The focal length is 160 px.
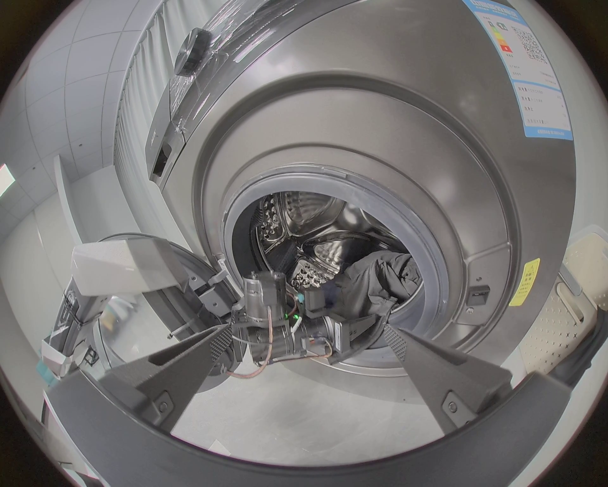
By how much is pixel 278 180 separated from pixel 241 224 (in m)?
0.11

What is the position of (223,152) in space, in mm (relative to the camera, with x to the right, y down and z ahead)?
(-94, -104, 162)

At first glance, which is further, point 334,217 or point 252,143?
point 334,217

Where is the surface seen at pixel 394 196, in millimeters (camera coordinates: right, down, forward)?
(66, -34, 111)

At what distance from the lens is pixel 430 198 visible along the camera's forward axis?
3.94 inches

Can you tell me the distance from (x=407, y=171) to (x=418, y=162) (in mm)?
10

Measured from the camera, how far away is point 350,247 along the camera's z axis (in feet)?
1.72

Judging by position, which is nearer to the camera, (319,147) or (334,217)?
(319,147)

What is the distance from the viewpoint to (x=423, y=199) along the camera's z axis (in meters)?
0.10

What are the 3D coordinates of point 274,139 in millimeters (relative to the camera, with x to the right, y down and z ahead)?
(-27, -93, 131)

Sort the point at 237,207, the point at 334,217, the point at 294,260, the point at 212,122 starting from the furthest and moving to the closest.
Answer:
the point at 294,260, the point at 334,217, the point at 237,207, the point at 212,122

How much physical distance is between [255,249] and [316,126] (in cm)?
25.9

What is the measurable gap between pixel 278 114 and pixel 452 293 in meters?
0.23

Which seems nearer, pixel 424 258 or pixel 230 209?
pixel 424 258

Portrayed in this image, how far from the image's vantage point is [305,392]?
45.1 centimetres

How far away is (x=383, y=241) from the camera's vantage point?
444mm

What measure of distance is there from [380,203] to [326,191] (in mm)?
44

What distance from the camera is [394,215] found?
0.12m

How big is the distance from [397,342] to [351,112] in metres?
0.15

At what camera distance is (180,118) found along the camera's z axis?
0.14 meters

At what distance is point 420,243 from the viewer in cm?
11.5

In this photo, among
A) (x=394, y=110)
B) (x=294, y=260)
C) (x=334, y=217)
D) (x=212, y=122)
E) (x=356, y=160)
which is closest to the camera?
(x=394, y=110)

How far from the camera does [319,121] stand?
0.351 feet
